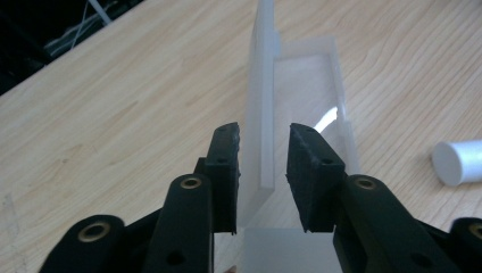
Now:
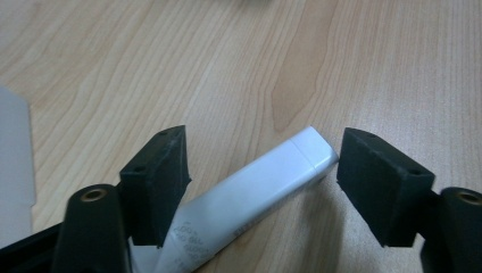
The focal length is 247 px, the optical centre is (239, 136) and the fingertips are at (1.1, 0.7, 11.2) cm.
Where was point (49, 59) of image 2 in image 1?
[342, 29]
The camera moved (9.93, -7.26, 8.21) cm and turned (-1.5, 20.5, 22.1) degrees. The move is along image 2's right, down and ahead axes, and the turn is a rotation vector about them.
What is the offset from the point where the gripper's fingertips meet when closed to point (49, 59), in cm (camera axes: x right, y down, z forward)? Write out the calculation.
Same point in image 1: (342, 29)
Lens distortion: small
Corrected for the turn = (342, 29) rotated by (1.5, -20.5, -22.1) degrees = (205, 13)
Parallax in x = 205 − 49 = 156 px
Pixels from centre = 205 − 239 = -34 px
Depth = (focal length × move right − pixels from centre × move ahead) ÷ parallax = (247 × 9.93 − (-34) × 8.21) ÷ 156 = (2452.71 − (-279.14)) ÷ 156 = 2731.85 ÷ 156 = 17.5 cm
Right of the camera ≈ -13.7 cm
Down from the camera ≈ -5.5 cm
From the fingertips = (right, down, depth) − fingertips = (-13.7, -5.5, 17.5) − (1.1, 0.7, 11.2) = (-14.8, -6.2, 6.3) cm
Between the fingers? no
